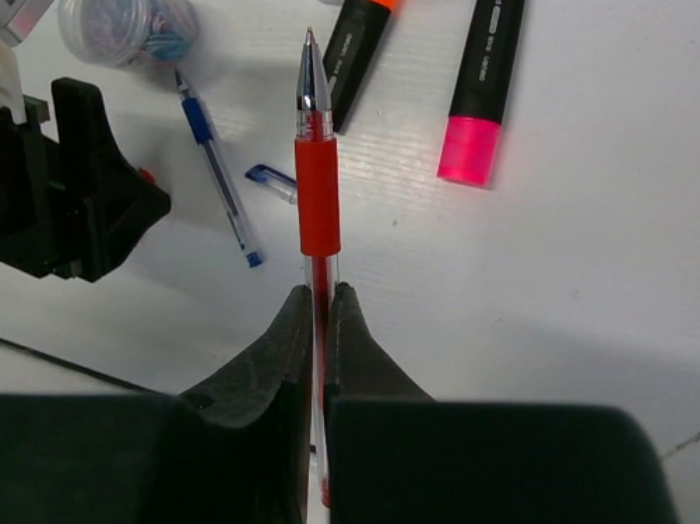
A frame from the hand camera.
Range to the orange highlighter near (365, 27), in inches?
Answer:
11.3 in
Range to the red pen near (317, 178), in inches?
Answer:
5.1 in
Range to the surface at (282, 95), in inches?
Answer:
12.6 in
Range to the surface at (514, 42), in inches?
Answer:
10.7 in
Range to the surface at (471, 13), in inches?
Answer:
11.3 in
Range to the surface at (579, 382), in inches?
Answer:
11.0 in
